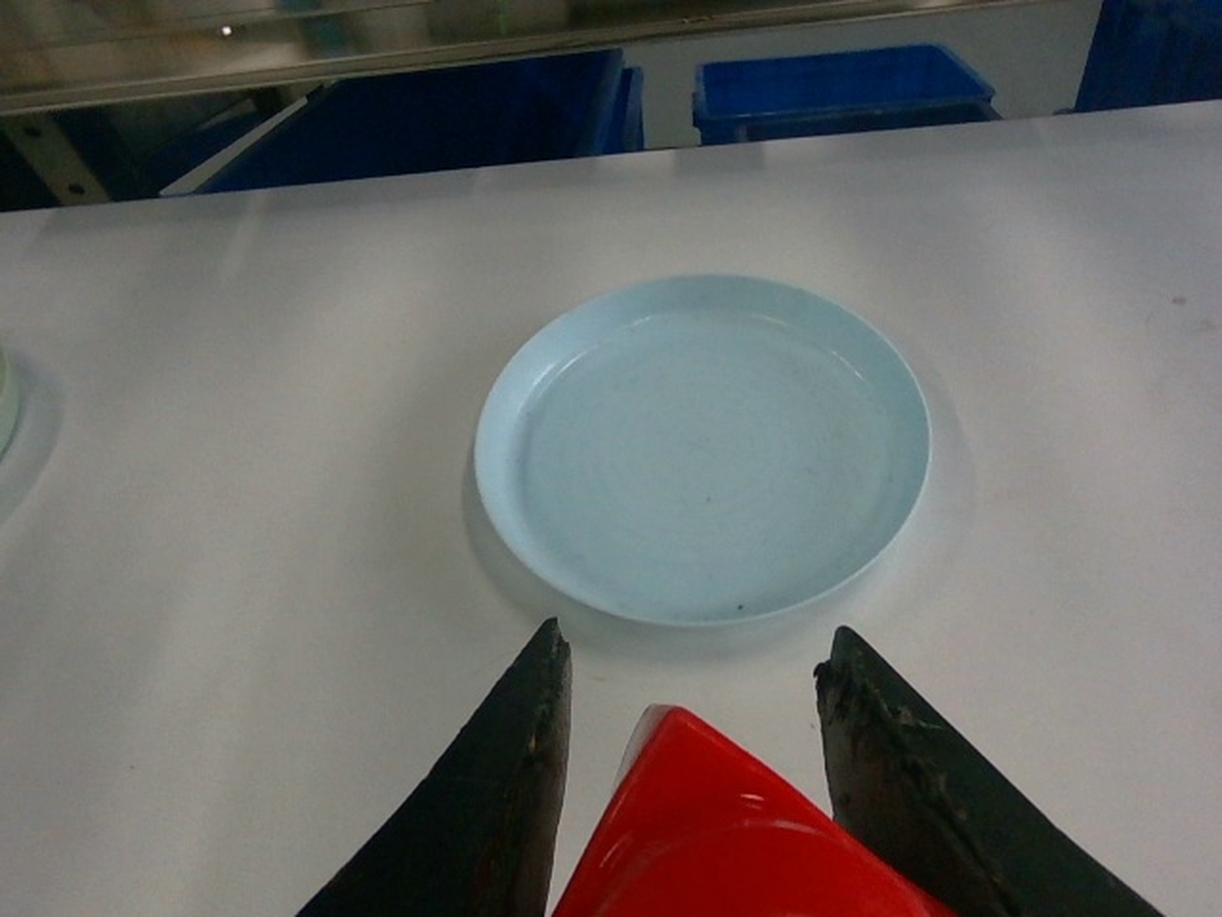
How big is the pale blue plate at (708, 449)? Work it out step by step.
True size ~ 18.6 cm
Edges: (476, 449), (928, 449)
Size in pixels = 928 - 476 = 452 px
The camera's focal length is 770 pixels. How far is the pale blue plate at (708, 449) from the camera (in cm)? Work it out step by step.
Depth = focal length * true size / size in pixels = 770 * 18.6 / 452 = 31.7 cm
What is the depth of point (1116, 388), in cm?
33.4
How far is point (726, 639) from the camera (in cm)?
28.1
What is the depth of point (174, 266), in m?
0.472
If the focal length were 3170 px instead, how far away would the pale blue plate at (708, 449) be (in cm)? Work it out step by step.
Depth = focal length * true size / size in pixels = 3170 * 18.6 / 452 = 130.4 cm
